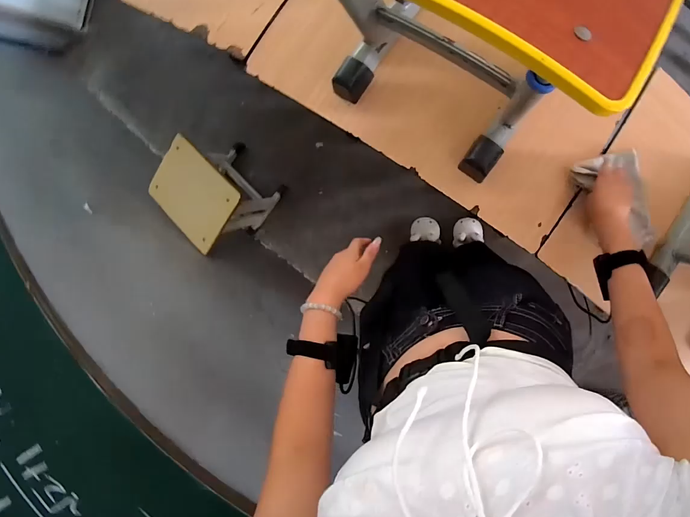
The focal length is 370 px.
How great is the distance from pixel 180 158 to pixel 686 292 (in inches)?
55.83

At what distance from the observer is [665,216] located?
1.555 ft

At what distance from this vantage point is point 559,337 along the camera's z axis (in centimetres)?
40.4

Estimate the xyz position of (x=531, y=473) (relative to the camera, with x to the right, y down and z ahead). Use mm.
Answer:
(105, 132, 174)

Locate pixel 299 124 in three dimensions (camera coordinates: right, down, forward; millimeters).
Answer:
(-184, -500, 1332)

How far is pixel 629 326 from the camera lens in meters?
0.321

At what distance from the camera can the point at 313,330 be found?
1.519 ft

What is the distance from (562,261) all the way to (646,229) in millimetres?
174

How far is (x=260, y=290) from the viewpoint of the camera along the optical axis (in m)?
1.162

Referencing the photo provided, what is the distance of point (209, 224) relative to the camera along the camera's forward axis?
1.089 meters

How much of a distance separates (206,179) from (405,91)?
2.367 feet

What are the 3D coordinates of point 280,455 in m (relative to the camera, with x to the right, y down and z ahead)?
(-0.080, 0.217, 0.369)

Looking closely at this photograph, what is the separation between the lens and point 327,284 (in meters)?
0.508

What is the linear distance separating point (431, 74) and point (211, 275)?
827 mm

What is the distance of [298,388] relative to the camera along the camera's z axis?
0.427 m

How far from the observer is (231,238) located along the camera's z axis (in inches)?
51.26
